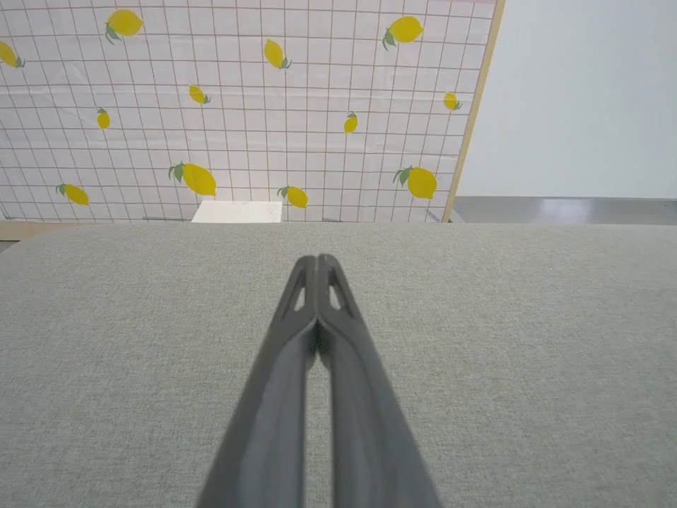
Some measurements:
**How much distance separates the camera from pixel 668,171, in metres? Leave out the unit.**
1.213

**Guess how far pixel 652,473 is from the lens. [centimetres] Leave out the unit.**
21.0

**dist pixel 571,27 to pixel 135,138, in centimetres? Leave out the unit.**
115.5

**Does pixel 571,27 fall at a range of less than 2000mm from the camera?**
yes

